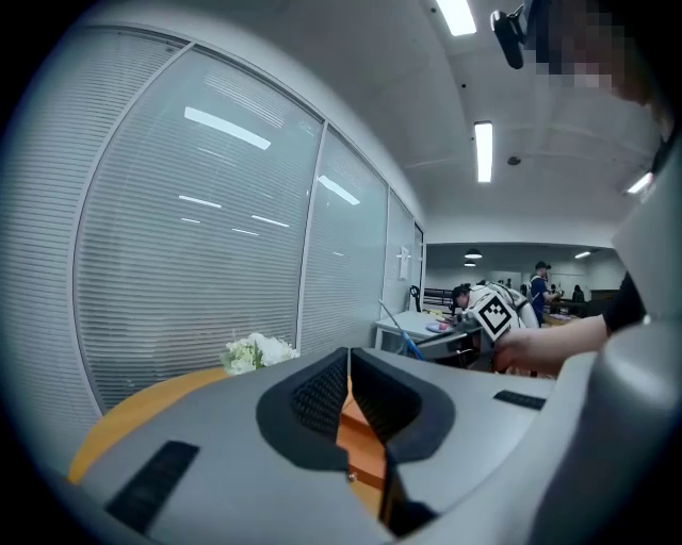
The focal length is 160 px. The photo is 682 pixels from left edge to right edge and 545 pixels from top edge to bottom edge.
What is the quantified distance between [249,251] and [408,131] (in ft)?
9.439

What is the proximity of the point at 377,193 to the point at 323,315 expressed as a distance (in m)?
1.367

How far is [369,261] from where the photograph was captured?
1506 mm

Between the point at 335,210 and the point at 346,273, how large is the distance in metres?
0.484

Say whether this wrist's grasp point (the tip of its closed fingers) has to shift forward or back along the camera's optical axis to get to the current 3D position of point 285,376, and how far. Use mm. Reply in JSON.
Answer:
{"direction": "back", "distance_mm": 39}

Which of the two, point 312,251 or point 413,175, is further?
point 413,175

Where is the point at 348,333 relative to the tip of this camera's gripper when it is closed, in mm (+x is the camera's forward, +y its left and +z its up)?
(1204, -49, -473)

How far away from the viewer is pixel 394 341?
217.0 cm

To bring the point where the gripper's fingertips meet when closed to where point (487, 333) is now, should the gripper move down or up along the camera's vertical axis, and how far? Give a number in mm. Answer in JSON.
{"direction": "down", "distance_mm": 55}

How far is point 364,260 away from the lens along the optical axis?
1451mm

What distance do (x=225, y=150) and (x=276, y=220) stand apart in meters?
0.435

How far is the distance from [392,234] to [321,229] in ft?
3.908

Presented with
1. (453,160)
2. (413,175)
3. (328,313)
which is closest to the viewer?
(328,313)

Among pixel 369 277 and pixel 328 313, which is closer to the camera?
pixel 328 313

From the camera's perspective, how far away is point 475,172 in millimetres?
2454

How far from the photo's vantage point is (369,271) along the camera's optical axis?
1515mm

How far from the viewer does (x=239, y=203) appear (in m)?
0.639

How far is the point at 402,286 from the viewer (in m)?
2.303

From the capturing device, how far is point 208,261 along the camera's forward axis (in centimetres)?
55.8

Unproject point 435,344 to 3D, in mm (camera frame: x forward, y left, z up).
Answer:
(249, -165, -129)

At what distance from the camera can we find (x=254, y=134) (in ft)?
2.053

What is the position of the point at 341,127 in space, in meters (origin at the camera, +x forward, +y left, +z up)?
(1.111, 0.006, 1.255)

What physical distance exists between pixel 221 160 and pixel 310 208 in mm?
551

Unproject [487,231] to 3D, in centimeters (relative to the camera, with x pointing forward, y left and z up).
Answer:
(260.3, -299.8, 83.8)

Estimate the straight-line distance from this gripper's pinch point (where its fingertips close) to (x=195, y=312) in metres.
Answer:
0.742

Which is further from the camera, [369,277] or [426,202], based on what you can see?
[426,202]

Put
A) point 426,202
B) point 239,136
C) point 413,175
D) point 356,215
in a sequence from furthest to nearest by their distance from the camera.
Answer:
point 426,202
point 413,175
point 356,215
point 239,136
